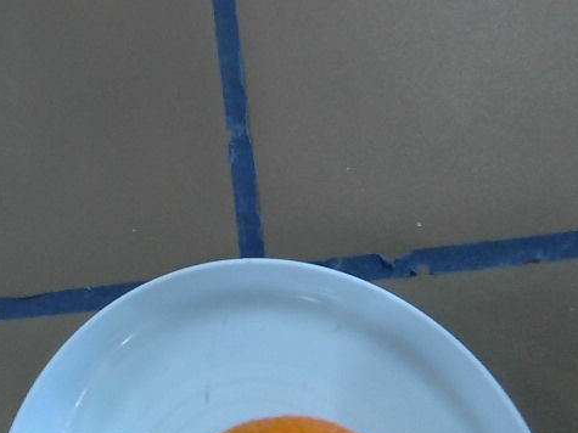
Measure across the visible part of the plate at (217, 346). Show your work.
True size ≈ 16.1 cm
Edges: (29, 392), (503, 392)
Size in pixels = 503 - 29 = 474 px
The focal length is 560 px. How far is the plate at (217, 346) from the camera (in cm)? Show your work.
Depth = focal length × true size / size in pixels = 560 × 16.1 / 474 = 19.0 cm
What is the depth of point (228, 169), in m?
0.225
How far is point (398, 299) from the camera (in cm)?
18.3
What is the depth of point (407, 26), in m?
0.220
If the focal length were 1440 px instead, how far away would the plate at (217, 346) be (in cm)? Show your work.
Depth = focal length × true size / size in pixels = 1440 × 16.1 / 474 = 48.9 cm
